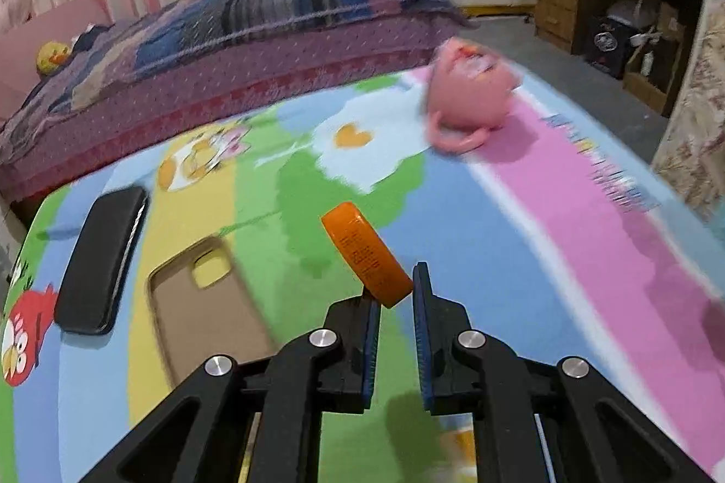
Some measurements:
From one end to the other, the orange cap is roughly 35 millimeters.
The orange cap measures 12 millimeters across.
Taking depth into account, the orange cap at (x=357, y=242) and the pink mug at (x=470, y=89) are 204 millimeters apart.
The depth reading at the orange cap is 98 millimeters.
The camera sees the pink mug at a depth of 261 millimeters.
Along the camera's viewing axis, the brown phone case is 181 millimeters out.
